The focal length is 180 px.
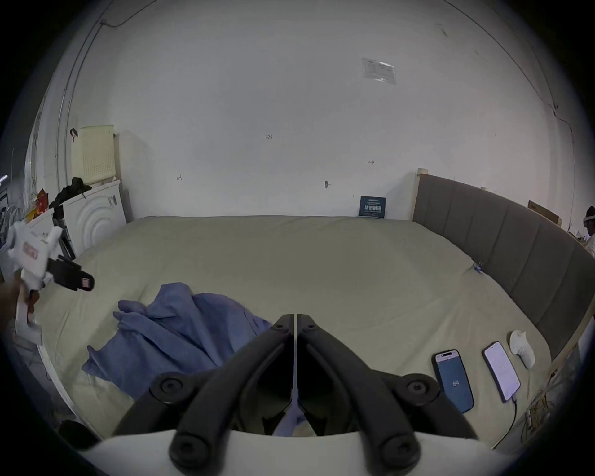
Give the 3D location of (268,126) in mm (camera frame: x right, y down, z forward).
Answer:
(-165, -643, 874)

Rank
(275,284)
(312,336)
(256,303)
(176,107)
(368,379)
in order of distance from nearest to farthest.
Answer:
(368,379)
(312,336)
(256,303)
(275,284)
(176,107)

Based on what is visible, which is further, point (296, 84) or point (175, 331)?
point (296, 84)

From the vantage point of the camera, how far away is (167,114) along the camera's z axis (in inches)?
29.89

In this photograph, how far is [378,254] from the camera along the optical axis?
592 millimetres

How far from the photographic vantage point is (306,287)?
17.74 inches

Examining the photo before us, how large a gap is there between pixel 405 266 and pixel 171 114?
1512mm

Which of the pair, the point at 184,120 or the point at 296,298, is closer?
the point at 296,298

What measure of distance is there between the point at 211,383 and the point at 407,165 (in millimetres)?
1337

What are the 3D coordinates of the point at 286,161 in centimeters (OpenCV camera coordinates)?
(-6.3, -44.7, 96.6)

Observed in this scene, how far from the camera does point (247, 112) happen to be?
828 mm

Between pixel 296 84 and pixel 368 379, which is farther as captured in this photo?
pixel 296 84

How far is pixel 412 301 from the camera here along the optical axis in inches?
14.59

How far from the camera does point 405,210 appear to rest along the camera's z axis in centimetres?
109.8

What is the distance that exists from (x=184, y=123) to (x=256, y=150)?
1.764 feet

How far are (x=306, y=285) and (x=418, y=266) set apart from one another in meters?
0.385

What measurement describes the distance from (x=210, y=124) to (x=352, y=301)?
1152mm

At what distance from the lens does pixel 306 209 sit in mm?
1090

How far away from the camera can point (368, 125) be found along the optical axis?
88.2cm

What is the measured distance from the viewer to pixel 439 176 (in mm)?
1003

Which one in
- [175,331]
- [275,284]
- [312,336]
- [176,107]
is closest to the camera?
[312,336]

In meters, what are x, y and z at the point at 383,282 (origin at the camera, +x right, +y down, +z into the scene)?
(0.243, 0.123, 0.453)

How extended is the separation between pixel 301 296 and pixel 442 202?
0.766 meters
